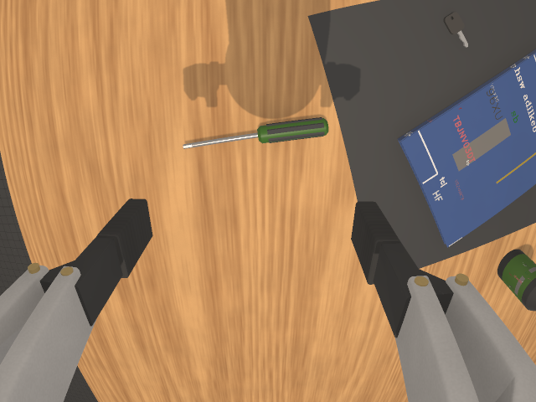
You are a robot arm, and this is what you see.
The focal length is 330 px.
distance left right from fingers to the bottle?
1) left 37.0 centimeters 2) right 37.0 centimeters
2)
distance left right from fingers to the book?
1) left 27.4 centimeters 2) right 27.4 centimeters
2)
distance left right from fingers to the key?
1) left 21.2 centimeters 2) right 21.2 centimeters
2)
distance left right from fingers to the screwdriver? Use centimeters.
right 1.5 centimeters
